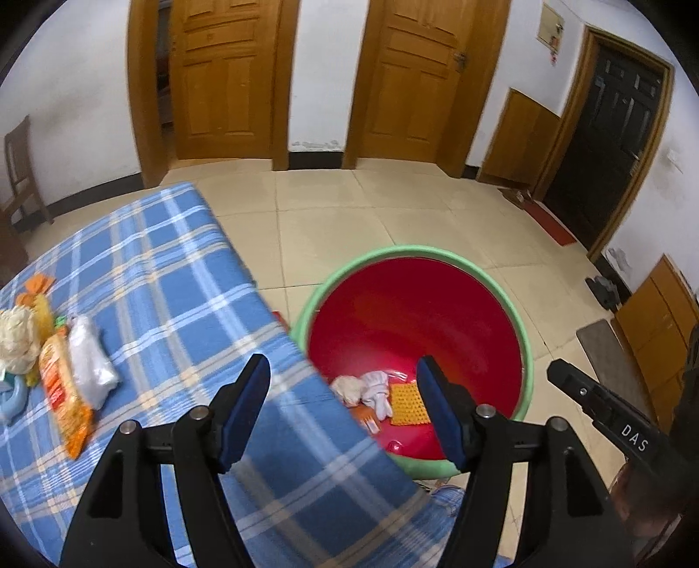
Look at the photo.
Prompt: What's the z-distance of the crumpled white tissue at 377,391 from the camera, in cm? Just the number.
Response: 41.3

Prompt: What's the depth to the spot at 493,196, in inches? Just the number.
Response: 71.5

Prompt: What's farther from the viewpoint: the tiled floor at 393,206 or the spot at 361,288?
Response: tiled floor at 393,206

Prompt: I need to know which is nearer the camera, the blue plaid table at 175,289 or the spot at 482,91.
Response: blue plaid table at 175,289

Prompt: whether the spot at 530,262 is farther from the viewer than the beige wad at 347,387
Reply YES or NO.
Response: YES

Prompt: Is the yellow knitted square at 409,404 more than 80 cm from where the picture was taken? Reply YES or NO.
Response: NO

